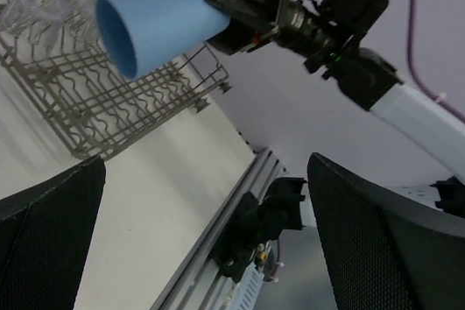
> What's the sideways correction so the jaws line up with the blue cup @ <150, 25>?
left: 5 centimeters
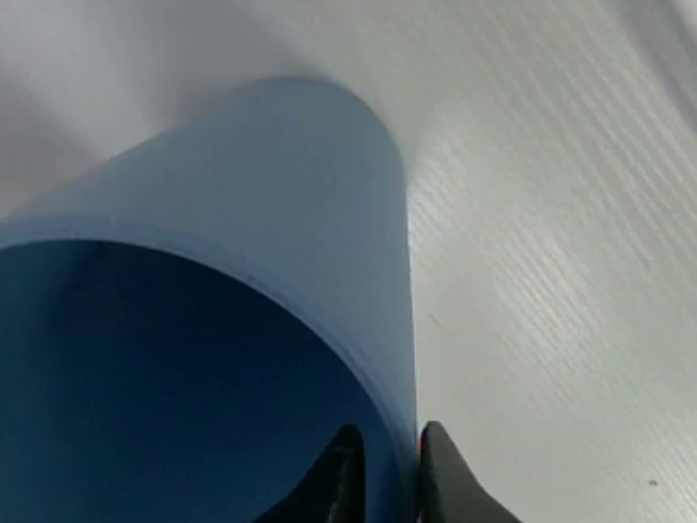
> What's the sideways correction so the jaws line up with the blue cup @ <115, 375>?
left: 6 centimeters
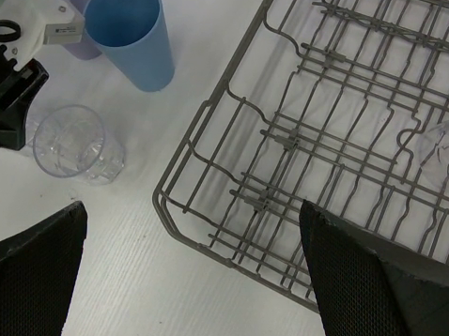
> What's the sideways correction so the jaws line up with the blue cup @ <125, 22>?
left: 8 centimeters
